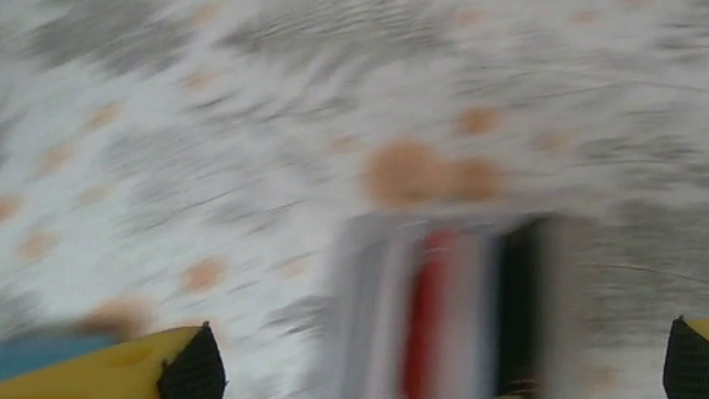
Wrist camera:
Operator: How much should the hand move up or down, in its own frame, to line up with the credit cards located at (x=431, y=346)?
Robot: down 10.9 cm
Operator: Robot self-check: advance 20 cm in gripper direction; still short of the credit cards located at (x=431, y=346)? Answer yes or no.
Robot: no
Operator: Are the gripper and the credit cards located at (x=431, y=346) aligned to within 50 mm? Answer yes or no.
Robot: no
